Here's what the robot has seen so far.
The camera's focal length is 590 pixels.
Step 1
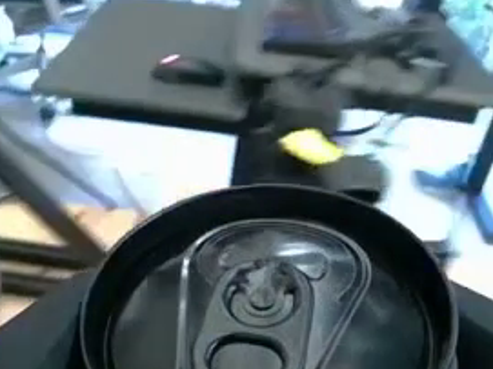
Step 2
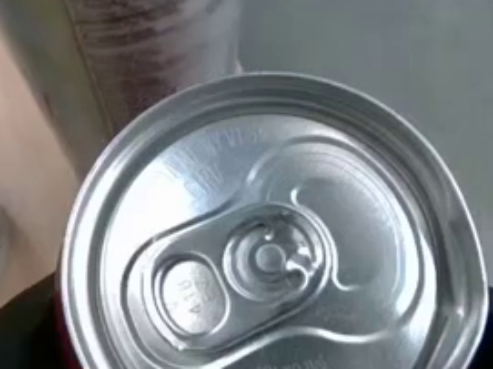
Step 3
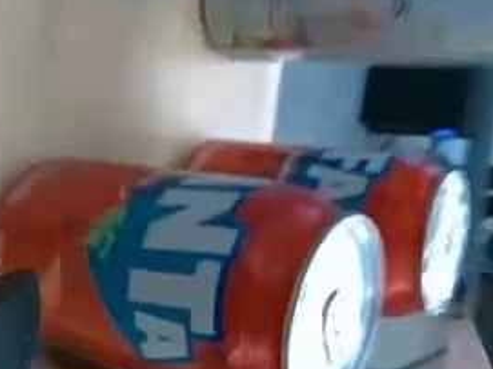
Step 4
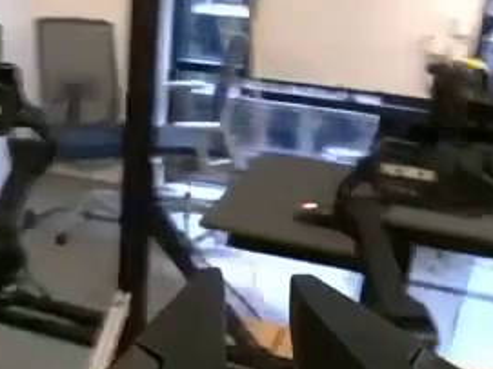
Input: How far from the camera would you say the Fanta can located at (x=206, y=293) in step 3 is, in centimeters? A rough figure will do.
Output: About 14 cm.
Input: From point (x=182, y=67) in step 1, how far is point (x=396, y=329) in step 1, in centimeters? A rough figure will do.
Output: About 98 cm.
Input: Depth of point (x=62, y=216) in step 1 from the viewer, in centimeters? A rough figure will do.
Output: About 59 cm.
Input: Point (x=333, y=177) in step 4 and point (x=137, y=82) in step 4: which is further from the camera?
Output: Point (x=333, y=177) in step 4.
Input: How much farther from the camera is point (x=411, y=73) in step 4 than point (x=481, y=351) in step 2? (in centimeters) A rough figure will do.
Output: 324 cm.
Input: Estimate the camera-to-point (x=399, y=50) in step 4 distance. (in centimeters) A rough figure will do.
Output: About 333 cm.
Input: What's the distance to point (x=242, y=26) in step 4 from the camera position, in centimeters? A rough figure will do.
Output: About 368 cm.
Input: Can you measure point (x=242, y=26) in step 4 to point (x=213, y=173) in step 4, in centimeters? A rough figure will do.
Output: About 107 cm.
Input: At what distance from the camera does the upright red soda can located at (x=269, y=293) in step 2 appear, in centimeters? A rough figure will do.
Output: About 8 cm.
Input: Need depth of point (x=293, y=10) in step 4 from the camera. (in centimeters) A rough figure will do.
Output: About 348 cm.
